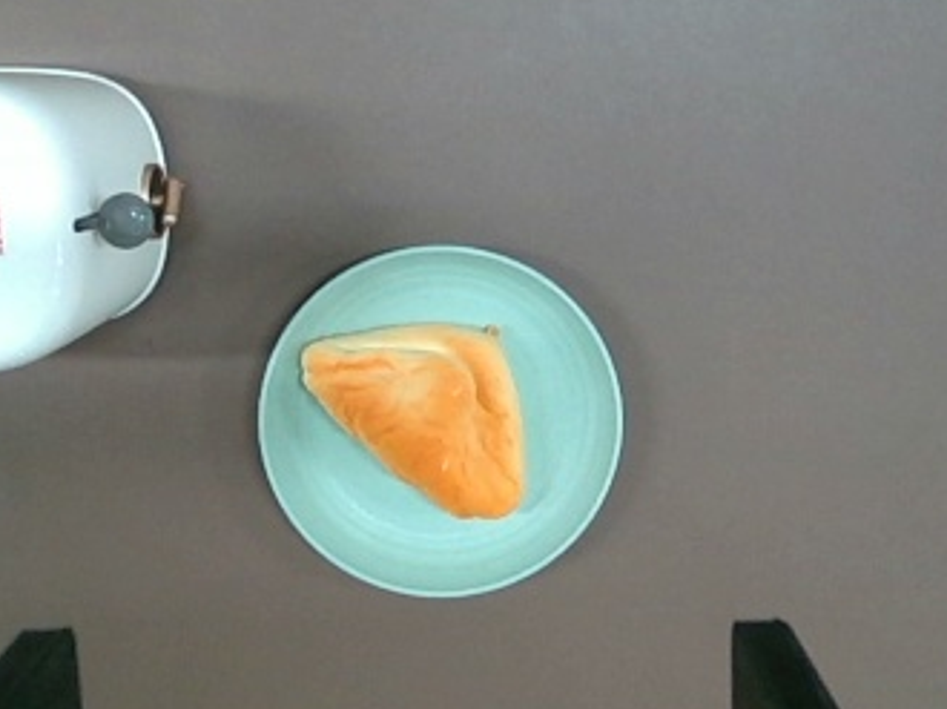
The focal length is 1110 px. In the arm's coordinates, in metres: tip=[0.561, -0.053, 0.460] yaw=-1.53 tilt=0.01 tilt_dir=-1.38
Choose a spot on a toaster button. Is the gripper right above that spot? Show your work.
Toaster button: pixel (127, 219)
Spot straight below the gripper: (466, 224)
Error right in the image ≈ -0.145 m
Error up in the image ≈ 0.021 m
Image right, in the arm's axes = (cos(yaw), sin(yaw)) = (cos(-1.53), sin(-1.53)) = (0.041, -0.999)
Image up, in the arm's axes = (-sin(yaw), cos(yaw)) = (0.999, 0.041)
Move = error right × image right + error up × image up = -0.145 × (0.041, -0.999) + 0.021 × (0.999, 0.041) = (0.015, 0.146) m
Goal = tip + move = (0.561, -0.053) + (0.015, 0.146) = (0.576, 0.093) m
Length of the move = √(0.015² + 0.146²) = 0.147 m
Lined up (within 0.02 m)? 0.147 ≥ 0.02, so no
